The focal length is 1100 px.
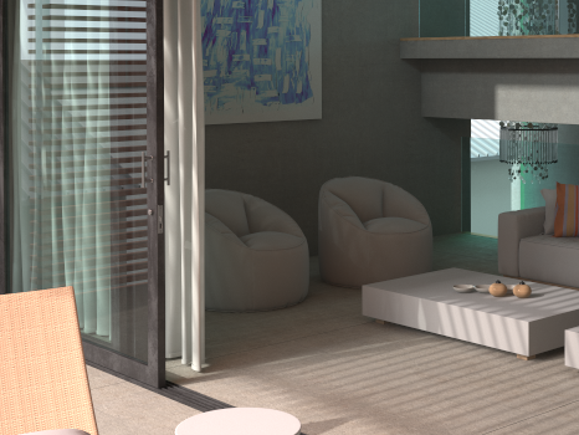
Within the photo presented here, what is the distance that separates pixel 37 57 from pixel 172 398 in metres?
2.39

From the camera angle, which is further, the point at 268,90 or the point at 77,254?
the point at 268,90

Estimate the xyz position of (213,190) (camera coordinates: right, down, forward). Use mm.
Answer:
(-572, -208, 8423)

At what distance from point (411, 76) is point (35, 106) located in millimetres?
4493

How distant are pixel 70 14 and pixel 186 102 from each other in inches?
38.2

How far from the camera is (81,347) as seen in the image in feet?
15.6

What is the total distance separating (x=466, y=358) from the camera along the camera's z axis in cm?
658

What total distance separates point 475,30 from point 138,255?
15.9ft

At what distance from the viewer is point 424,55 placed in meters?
10.2

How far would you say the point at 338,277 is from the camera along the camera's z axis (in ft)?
28.4

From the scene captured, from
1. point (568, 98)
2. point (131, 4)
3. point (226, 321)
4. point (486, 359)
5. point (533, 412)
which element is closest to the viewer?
point (533, 412)

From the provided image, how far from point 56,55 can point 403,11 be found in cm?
448

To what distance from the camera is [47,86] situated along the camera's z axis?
6949mm

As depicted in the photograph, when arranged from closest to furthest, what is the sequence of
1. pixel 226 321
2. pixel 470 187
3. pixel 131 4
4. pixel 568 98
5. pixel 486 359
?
1. pixel 131 4
2. pixel 486 359
3. pixel 226 321
4. pixel 568 98
5. pixel 470 187

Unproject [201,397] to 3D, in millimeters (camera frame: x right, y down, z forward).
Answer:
(-448, 926, 5990)

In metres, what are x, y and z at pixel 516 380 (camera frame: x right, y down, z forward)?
(1.25, 0.89, 6.11)

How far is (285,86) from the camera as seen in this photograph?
9.58 meters

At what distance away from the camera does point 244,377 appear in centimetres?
634

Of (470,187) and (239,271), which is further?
(470,187)

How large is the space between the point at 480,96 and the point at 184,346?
15.2 feet

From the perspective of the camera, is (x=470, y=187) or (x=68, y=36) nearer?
(x=68, y=36)

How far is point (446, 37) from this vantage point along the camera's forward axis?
9927 mm

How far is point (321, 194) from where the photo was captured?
8.85 meters
